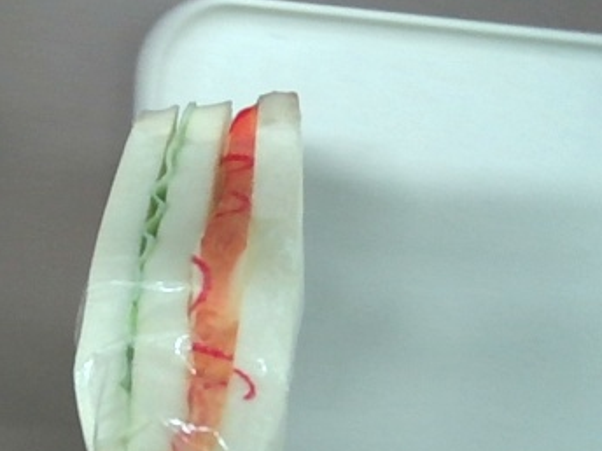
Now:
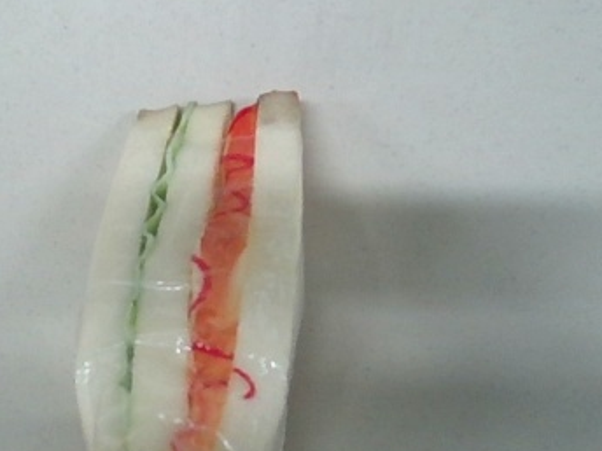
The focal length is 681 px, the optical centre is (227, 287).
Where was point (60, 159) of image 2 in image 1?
[436, 202]
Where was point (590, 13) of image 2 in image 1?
out of view
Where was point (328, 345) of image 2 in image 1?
[596, 343]
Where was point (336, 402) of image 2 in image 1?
[593, 383]
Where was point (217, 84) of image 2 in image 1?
[561, 163]
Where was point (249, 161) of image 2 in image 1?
moved
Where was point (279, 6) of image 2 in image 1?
out of view
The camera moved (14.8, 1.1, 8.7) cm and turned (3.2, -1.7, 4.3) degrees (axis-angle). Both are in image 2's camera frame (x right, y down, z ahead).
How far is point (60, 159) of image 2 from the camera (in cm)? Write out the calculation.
Match in image 1: (436, 202)
Lens distortion: small
With the camera's turn undone = (436, 202) rotated by (-3.2, 1.7, -4.3) degrees = (451, 224)
Disparity in x = 451 - 60 = 391 px
Pixels from centre = 451 - 227 = 224 px
Depth = (focal length * move right - pixels from centre * move ahead) / disparity = (681 * 14.8 - 224 * 8.7) / 391 = (10078.8 - 1948.8) / 391 = 8130 / 391 = 20.8 cm
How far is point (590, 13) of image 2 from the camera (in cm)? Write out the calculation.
Match in image 1: out of view, so can't triangulate
Estimated depth ≈ 18.2 cm
